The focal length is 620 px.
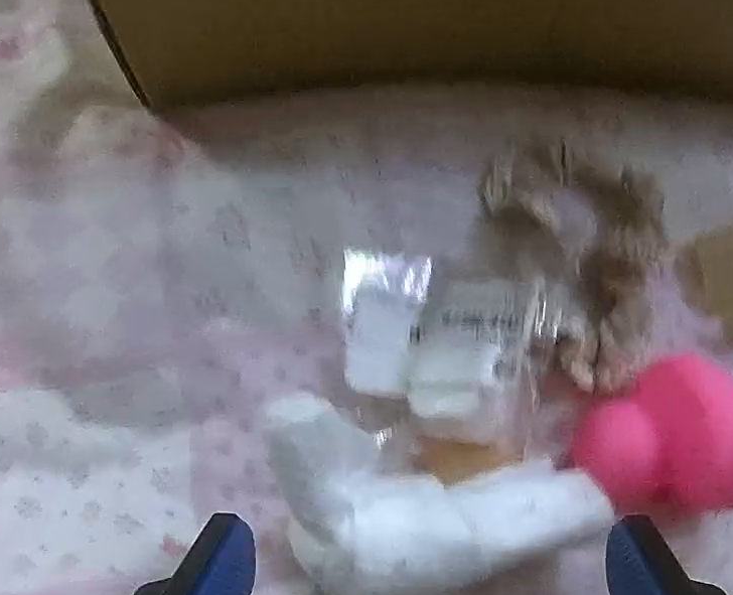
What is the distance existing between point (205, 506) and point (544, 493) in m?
0.081

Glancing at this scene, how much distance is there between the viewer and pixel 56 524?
13.5 cm

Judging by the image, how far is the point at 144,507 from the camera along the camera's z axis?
0.139m

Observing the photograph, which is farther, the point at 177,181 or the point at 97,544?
the point at 177,181

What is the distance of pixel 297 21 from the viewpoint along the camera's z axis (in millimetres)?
146

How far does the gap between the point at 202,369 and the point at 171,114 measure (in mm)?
79

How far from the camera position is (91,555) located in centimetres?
12.7

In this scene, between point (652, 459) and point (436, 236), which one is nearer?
point (652, 459)

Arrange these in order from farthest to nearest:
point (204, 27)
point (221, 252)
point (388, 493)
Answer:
point (221, 252)
point (204, 27)
point (388, 493)

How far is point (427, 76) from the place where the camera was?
186 mm

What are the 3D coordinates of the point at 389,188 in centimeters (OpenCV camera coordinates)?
(0.6, -3.1, 17.6)

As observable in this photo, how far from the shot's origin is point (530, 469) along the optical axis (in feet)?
0.453

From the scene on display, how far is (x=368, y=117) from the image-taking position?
0.182 metres

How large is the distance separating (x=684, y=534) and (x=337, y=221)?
0.428 ft

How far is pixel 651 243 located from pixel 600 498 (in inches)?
3.09

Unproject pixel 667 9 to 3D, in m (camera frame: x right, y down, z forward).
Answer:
(0.079, -0.081, 0.142)

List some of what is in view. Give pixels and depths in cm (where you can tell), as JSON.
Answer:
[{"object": "pink soft toy", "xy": [669, 448], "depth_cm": 13.5}, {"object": "clear plastic packet", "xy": [437, 337]}, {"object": "beige lace scrunchie", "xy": [587, 256]}]

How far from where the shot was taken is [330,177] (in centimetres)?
17.4
